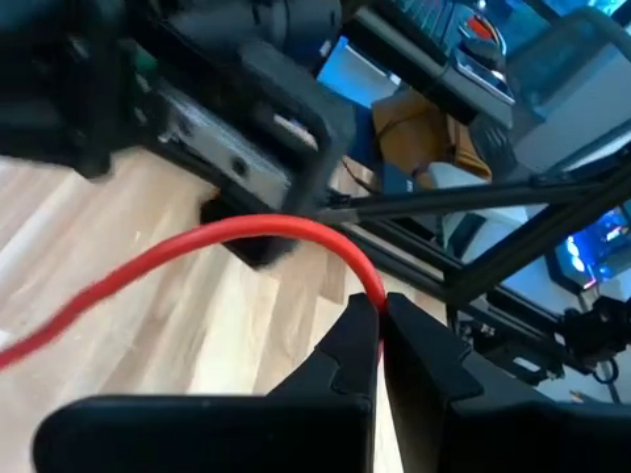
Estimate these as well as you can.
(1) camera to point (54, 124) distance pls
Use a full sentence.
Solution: The camera is separated from point (54, 124) by 12.1 cm.
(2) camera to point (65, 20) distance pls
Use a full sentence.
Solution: The camera is separated from point (65, 20) by 10.6 cm.
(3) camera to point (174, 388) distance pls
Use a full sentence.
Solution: The camera is separated from point (174, 388) by 32.8 cm.
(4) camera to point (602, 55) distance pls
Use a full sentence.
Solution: The camera is separated from point (602, 55) by 100.8 cm.
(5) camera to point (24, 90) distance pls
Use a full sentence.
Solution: The camera is separated from point (24, 90) by 11.2 cm.
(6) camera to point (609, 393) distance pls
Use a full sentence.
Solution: The camera is separated from point (609, 393) by 208.0 cm.
